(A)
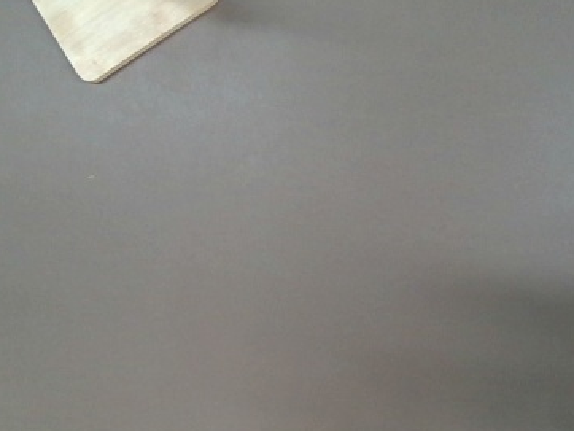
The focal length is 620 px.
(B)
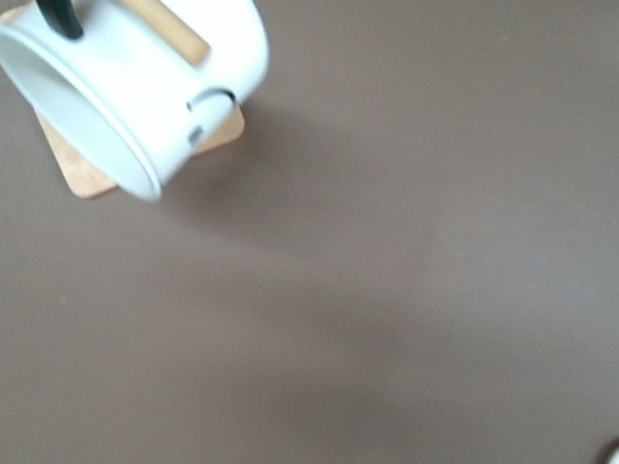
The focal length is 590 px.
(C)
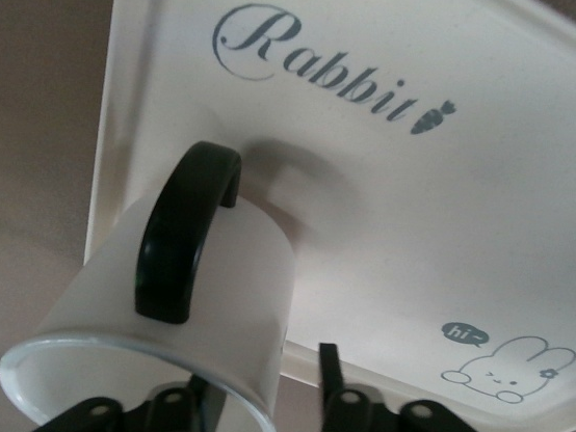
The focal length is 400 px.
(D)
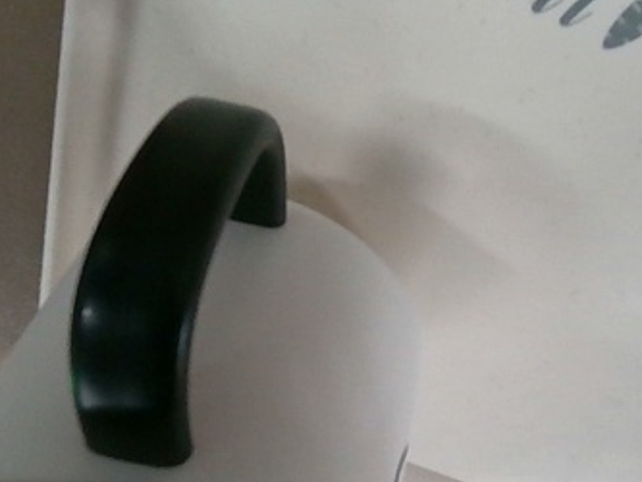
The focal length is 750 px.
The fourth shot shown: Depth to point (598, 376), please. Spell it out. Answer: Twenty-one centimetres.
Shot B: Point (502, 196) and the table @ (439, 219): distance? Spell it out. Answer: Seven centimetres.
